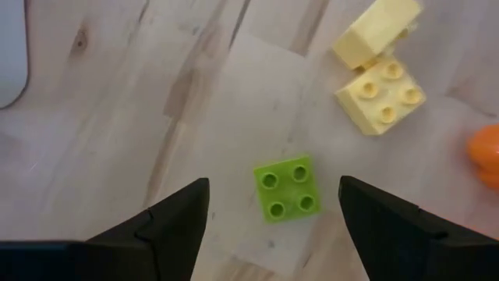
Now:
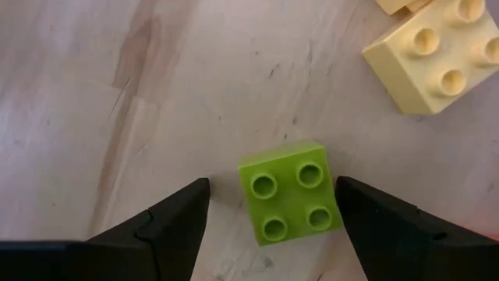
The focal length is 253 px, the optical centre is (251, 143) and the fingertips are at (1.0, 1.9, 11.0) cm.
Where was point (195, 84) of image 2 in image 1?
[222, 113]
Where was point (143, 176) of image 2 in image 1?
[182, 176]
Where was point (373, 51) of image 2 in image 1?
[340, 93]
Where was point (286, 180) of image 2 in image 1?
[284, 177]
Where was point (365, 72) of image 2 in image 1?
[336, 106]
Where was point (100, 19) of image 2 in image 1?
[159, 69]
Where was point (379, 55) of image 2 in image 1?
[343, 96]
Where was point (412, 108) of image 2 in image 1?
[366, 130]
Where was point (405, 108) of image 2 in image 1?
[363, 131]
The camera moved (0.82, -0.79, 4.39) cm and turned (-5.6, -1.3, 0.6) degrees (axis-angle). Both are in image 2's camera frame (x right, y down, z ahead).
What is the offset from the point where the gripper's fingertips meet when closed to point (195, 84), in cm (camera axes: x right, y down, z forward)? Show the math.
Match in image 1: (222, 113)
Lens distortion: small
With the camera's turn undone = (222, 113) rotated by (5.6, 1.3, -0.6) degrees = (227, 88)
Disparity in x = 227 − 195 = 32 px
Pixels from centre = 227 − 251 = -24 px
Depth = (focal length × move right − pixels from centre × move ahead) / disparity = (253 × 0.82 − (-24) × 4.39) / 32 = (207.46 − (-105.36)) / 32 = 312.82 / 32 = 9.8 cm
Right of the camera = (x − centre x) × depth / focal length = (195 − 251) × 9.8 / 253 = -2.2 cm
Down from the camera = (y − centre y) × depth / focal length = (84 − 143) × 9.8 / 253 = -2.3 cm
Offset = (right, down, depth) − fingertips = (-2.2, -2.3, 9.8) − (1.0, 1.9, 11.0) = (-3.2, -4.2, -1.2) cm
Would closing now pinch that exact spot? no
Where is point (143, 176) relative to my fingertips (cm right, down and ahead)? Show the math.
Match in image 1: (182, 176)
Lens distortion: small
With the camera's turn undone = (182, 176) rotated by (5.6, 1.3, -0.6) degrees = (189, 152)
Disparity in x = 189 − 143 = 46 px
Pixels from centre = 189 − 251 = -62 px
Depth = (focal length × move right − pixels from centre × move ahead) / disparity = (253 × 0.82 − (-62) × 4.39) / 46 = (207.46 − (-272.18)) / 46 = 479.64 / 46 = 10.4 cm
Right of the camera = (x − centre x) × depth / focal length = (143 − 251) × 10.4 / 253 = -4.4 cm
Down from the camera = (y − centre y) × depth / focal length = (176 − 143) × 10.4 / 253 = 1.4 cm
Offset = (right, down, depth) − fingertips = (-4.4, 1.4, 10.4) − (1.0, 1.9, 11.0) = (-5.4, -0.5, -0.6) cm
Would closing now pinch that exact spot? no
